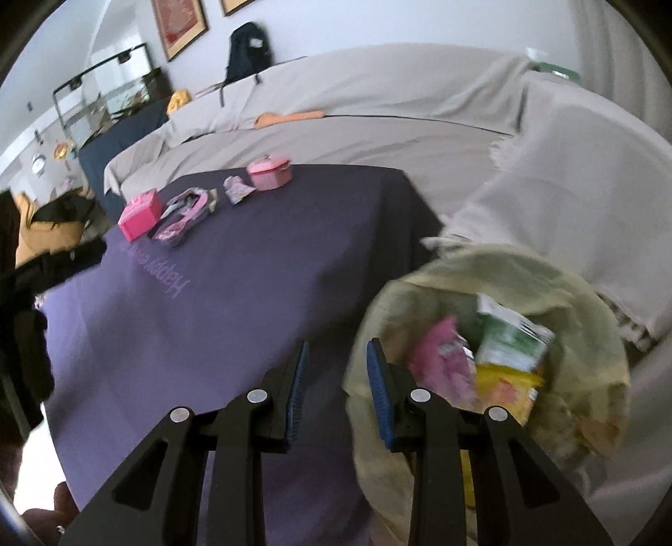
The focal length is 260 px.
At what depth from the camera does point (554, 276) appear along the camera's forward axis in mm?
165

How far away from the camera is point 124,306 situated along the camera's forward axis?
21.9 cm

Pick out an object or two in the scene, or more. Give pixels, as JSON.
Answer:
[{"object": "pale yellow-green plastic trash bag", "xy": [588, 303]}]

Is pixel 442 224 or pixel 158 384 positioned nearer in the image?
pixel 158 384

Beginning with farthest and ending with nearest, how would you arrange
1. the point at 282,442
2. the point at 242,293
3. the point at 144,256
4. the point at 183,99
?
the point at 183,99
the point at 144,256
the point at 242,293
the point at 282,442

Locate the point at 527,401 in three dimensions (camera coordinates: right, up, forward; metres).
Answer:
(0.140, -0.088, 0.138)

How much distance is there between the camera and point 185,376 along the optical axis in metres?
0.15

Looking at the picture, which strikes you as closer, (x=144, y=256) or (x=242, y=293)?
(x=242, y=293)

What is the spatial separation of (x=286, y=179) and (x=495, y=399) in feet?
1.21

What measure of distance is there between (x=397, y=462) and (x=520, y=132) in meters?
0.79

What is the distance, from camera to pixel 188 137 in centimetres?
143.8

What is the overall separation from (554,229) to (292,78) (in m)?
1.10

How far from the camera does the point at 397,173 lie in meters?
0.33

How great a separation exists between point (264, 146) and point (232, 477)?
2.547 ft

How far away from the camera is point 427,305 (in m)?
0.19

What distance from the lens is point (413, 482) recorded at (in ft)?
0.33

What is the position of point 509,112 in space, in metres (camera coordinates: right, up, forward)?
(0.500, 0.493, 0.509)

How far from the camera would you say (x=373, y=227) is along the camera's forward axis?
25.6 cm
